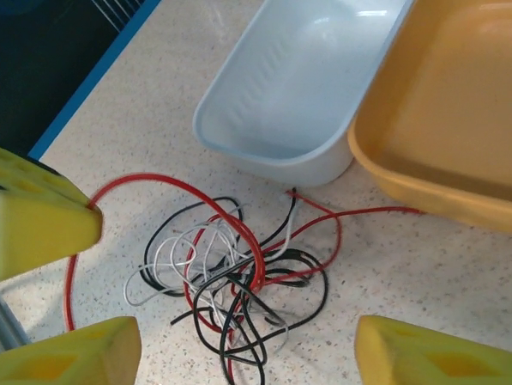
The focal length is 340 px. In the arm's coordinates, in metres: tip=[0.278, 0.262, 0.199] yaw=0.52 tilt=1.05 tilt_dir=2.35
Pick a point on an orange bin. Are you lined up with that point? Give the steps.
Orange bin: at (455, 103)
Where the gripper would land if it went straight down: (353, 377)
Error right in the image ≈ 0.125 m
Error up in the image ≈ 0.208 m
Image right, in the arm's axes = (cos(yaw), sin(yaw)) = (cos(0.52), sin(0.52)) = (0.868, 0.497)
Image up, in the arm's axes = (-sin(yaw), cos(yaw)) = (-0.497, 0.868)
Move = error right * image right + error up * image up = 0.125 * (0.868, 0.497) + 0.208 * (-0.497, 0.868) = (0.005, 0.243) m
New position = tip + move = (0.278, 0.262) + (0.005, 0.243) = (0.283, 0.505) m
Distance to move = sqrt(0.005^2 + 0.243^2) = 0.243 m
Lined up (within 0.02 m)? 0.243 >= 0.02, so no
